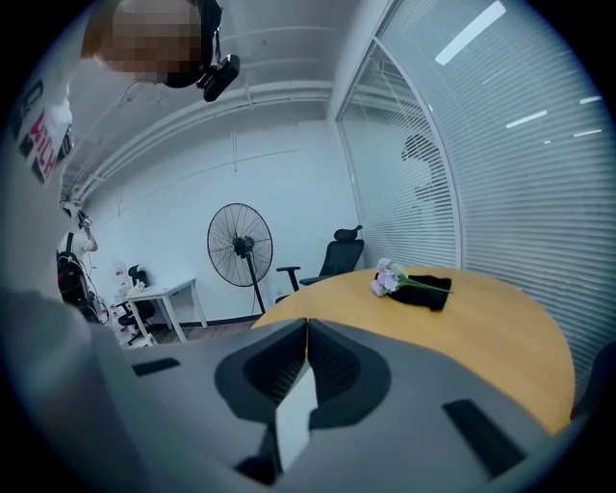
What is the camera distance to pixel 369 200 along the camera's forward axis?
4.475 ft

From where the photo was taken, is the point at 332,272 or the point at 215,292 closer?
the point at 332,272

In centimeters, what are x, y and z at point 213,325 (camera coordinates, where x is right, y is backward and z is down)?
(-142.2, -173.7, 116.9)

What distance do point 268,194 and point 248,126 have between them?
1.131 m

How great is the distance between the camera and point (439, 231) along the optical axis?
2.150 ft

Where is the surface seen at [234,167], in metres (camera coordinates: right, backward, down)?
(-0.997, -1.642, -1.048)

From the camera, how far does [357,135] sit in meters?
1.231

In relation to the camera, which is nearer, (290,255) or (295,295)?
(295,295)

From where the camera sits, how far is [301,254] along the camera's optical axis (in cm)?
178.4

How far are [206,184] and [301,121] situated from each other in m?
1.595

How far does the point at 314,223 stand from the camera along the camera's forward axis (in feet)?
5.807

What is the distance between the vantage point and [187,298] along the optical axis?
163.2cm

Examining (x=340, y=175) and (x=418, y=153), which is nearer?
(x=418, y=153)

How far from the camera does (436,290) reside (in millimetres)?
415

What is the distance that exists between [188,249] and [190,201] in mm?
660

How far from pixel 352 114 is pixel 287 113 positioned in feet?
3.603

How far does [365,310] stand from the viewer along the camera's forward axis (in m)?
0.464
